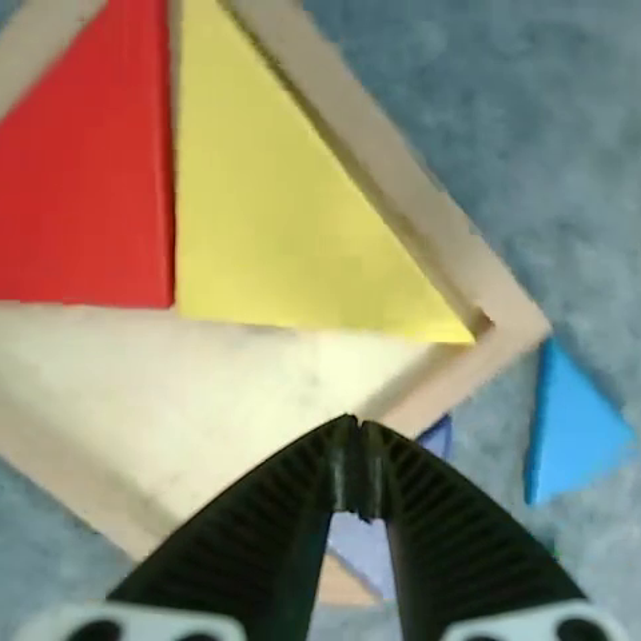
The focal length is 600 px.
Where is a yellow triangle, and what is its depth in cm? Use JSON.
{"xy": [283, 246], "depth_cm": 13.3}
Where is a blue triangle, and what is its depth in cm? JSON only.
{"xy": [584, 437], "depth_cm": 15.3}
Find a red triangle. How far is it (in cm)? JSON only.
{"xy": [64, 196], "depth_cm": 12.7}
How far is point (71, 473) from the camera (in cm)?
15.0
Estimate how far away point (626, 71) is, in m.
0.134
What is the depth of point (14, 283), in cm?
13.3
